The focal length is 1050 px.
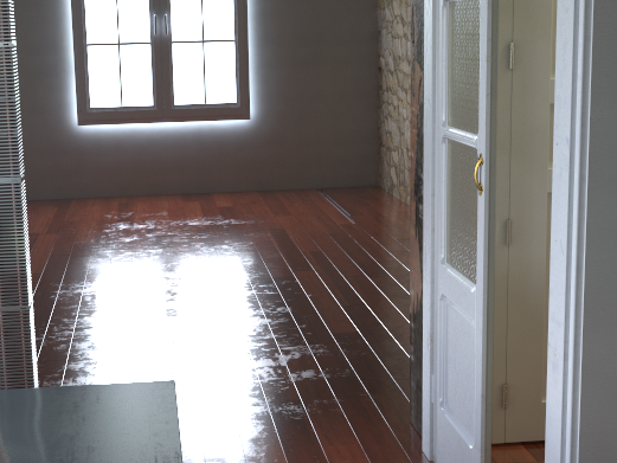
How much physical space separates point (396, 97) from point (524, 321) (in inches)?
221

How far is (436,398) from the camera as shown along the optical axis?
363 cm

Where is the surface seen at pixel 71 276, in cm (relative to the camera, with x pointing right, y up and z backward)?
(-150, -28, -654)

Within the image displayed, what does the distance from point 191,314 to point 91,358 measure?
0.85m

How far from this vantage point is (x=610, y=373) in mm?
2474

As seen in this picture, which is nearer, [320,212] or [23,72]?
[320,212]

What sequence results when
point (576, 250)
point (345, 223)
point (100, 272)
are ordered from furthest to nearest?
point (345, 223) → point (100, 272) → point (576, 250)

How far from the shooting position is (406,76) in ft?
29.0

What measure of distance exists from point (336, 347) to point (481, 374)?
195cm

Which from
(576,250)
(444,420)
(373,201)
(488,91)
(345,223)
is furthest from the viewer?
(373,201)

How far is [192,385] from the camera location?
4.51 meters

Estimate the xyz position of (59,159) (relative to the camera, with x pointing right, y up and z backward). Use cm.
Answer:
(-230, 67, -955)

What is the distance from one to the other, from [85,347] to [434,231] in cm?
220

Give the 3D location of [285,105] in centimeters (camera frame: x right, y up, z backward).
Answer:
(-21, 117, -979)

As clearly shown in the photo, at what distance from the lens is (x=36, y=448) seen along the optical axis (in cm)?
216

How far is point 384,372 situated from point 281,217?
3.92 m

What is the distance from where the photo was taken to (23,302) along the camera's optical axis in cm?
314

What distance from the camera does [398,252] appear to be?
710 cm

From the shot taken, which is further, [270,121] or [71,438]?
[270,121]

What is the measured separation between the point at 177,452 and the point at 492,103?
142 cm

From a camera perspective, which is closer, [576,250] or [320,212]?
[576,250]

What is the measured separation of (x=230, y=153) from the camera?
9789 millimetres

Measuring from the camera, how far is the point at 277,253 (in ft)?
23.3
